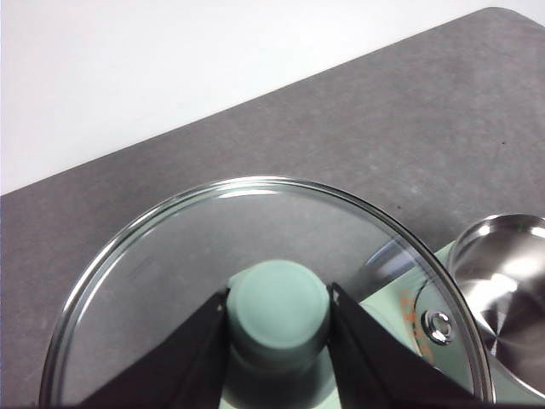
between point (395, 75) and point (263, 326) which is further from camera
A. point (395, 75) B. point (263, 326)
A
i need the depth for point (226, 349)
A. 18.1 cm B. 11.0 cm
B
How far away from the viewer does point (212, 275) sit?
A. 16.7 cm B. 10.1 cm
A
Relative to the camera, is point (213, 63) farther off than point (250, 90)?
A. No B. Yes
A
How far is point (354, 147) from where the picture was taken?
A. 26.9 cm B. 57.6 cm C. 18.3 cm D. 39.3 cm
B
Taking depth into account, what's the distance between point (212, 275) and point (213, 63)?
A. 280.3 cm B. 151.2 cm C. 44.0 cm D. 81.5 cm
C
